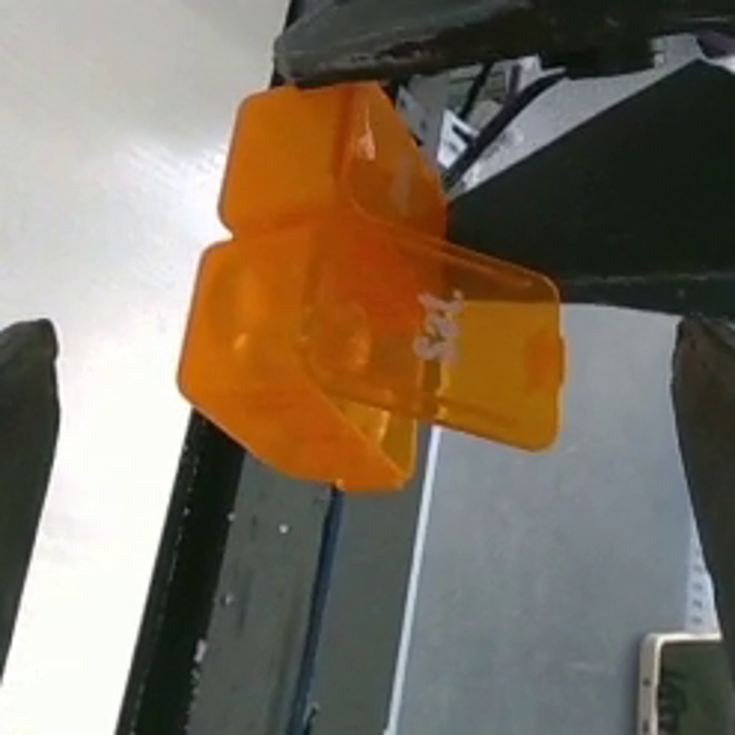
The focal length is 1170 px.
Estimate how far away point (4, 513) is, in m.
0.129
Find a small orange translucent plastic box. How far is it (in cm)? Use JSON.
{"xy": [346, 334], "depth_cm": 16.6}
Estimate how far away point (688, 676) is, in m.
0.724
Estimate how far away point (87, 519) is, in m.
0.373
